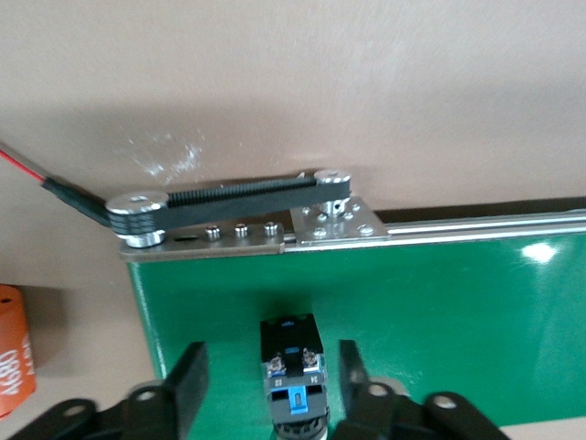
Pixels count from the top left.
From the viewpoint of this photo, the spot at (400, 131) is 230 mm away.
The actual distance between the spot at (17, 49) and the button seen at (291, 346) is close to 212 mm.
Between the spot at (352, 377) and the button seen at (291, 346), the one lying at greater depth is the button seen at (291, 346).
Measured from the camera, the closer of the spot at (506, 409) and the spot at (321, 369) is the spot at (321, 369).
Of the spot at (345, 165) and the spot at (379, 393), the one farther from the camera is the spot at (345, 165).
